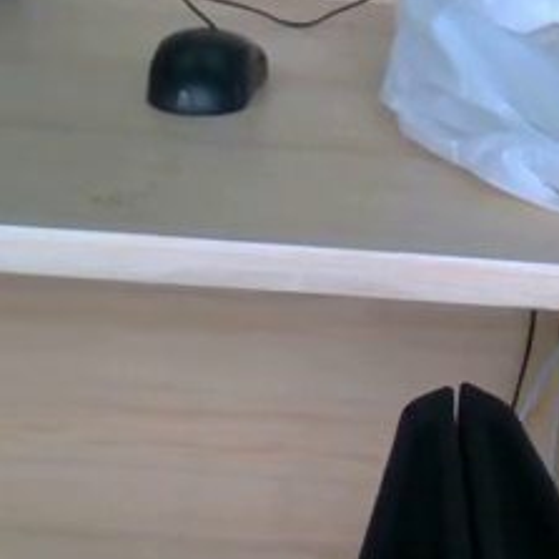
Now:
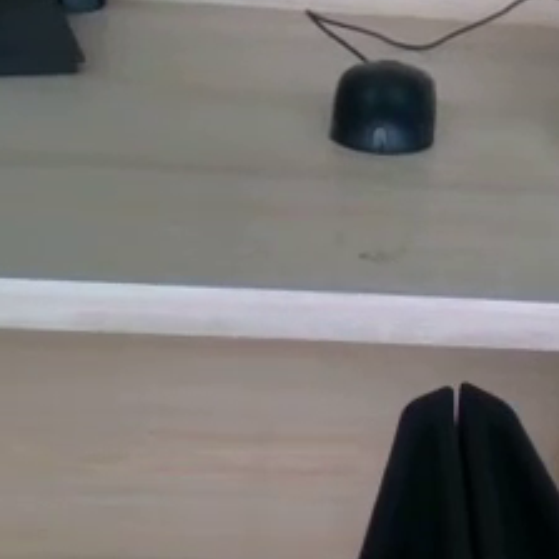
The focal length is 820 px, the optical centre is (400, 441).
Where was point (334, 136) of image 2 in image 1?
[149, 99]
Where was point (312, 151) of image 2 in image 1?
[120, 111]
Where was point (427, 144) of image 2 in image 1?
[239, 106]
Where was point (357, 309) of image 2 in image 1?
[67, 245]
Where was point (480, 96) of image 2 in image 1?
[327, 67]
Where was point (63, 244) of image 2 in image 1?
out of view
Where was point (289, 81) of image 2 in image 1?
[147, 51]
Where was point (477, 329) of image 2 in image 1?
[183, 267]
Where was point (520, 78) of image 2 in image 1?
[382, 53]
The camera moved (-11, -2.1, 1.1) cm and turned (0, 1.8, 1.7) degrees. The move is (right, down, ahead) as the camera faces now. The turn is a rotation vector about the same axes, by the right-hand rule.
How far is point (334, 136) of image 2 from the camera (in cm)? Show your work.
Same point in image 1: (149, 99)
Lens distortion: small
Corrected for the turn = (149, 99) rotated by (0, -1.8, -1.7) degrees = (110, 104)
Disparity in x = 110 - 334 = -224 px
Pixels from centre = 110 - 400 = -290 px
Depth = (focal length × move right - pixels from centre × move ahead) / disparity = (820 × (-11) - (-290) × 1.1) / (-224) = (-9020 - (-319)) / (-224) = -8701 / (-224) = 38.8 cm
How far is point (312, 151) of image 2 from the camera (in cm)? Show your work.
Same point in image 1: (120, 111)
Lens distortion: small
Corrected for the turn = (120, 111) rotated by (0, -1.8, -1.7) degrees = (81, 116)
Disparity in x = 81 - 312 = -231 px
Pixels from centre = 81 - 400 = -319 px
Depth = (focal length × move right - pixels from centre × move ahead) / disparity = (820 × (-11) - (-319) × 1.1) / (-231) = (-9020 - (-350.9)) / (-231) = -8669.1 / (-231) = 37.5 cm
